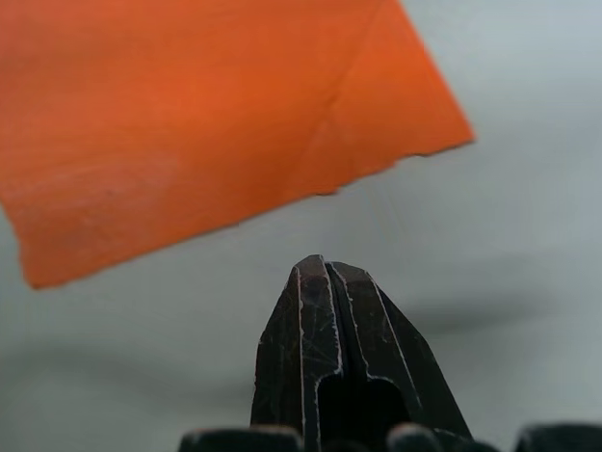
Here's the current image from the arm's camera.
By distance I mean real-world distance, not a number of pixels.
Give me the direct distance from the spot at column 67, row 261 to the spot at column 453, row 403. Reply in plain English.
Approximately 4.1in.
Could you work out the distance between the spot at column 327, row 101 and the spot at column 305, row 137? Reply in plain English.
Straight line: 0.6in.
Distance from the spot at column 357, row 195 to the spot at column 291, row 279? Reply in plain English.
Roughly 2.0in in a straight line.
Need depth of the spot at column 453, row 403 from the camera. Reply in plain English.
2.4in, roughly.
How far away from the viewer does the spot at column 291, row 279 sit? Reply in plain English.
Somewhere near 3.1in.
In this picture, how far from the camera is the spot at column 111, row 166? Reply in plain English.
Somewhere near 4.5in.
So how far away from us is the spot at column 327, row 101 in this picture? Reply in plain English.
Somewhere near 5.1in.
